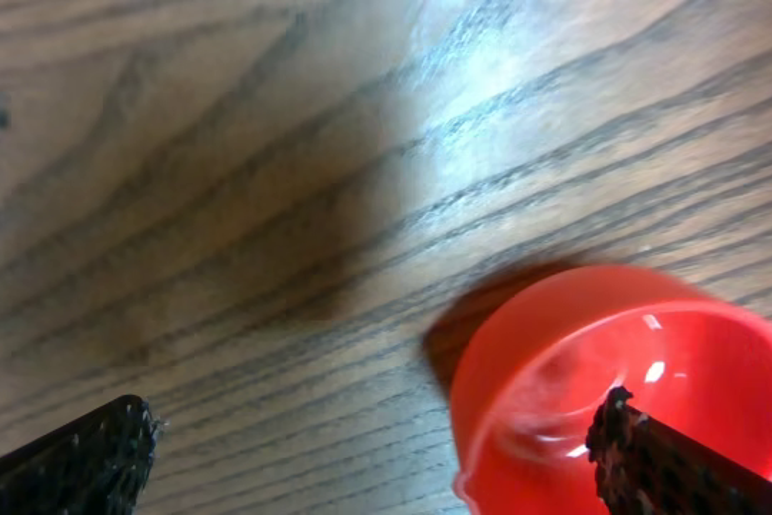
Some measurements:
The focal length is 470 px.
the red cup vertical offset from gripper line, end-effector frame:
up 0.9 centimetres
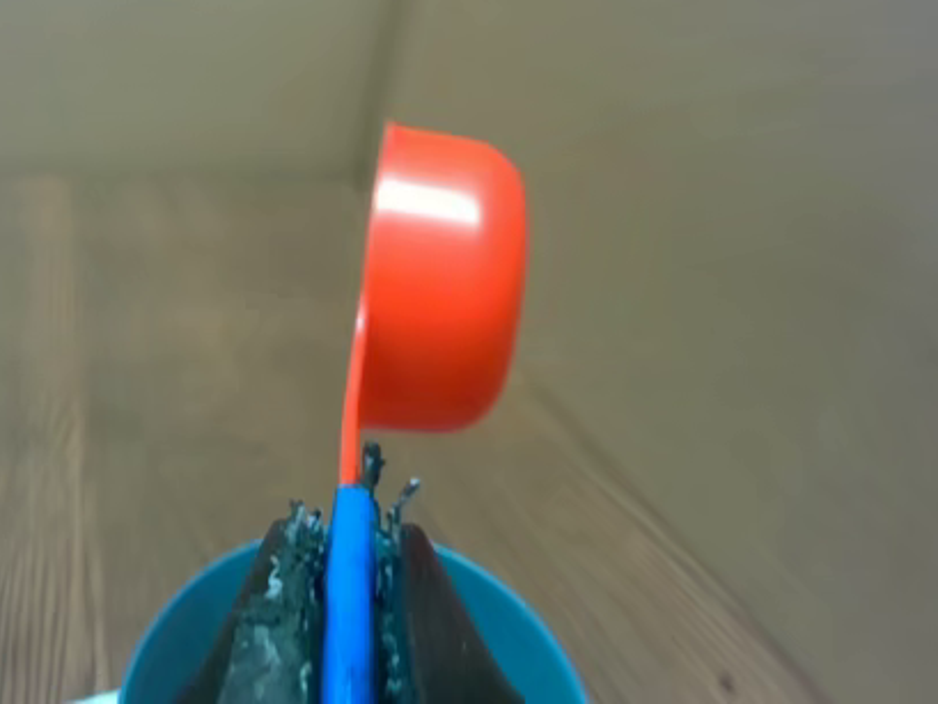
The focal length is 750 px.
the orange scoop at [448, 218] vertical offset from gripper line, end-effector frame:
up 2.7 centimetres
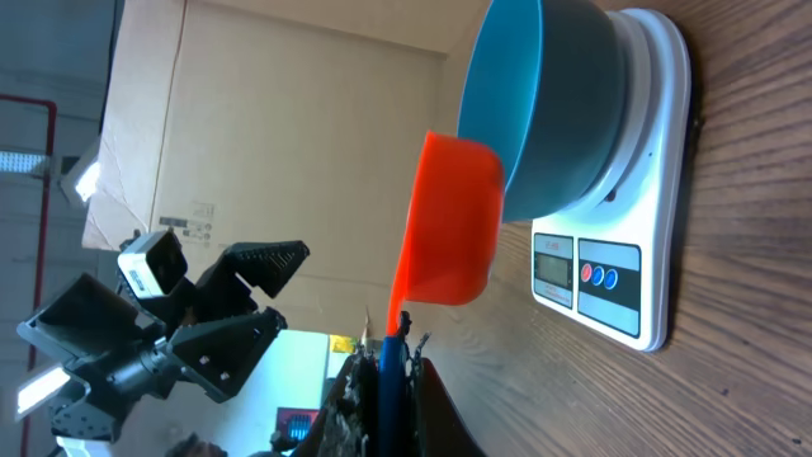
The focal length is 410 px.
the orange scoop vertical offset from gripper line, end-effector frame:
up 2.3 centimetres
